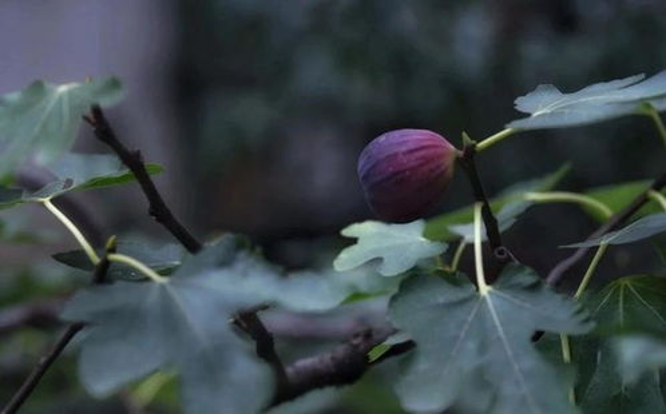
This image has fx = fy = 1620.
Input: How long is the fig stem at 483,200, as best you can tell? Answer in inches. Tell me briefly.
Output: close to 2 inches
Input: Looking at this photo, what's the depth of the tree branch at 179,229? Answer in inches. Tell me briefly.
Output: Somewhere near 25 inches.
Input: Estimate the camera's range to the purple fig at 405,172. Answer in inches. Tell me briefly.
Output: 26 inches or so.
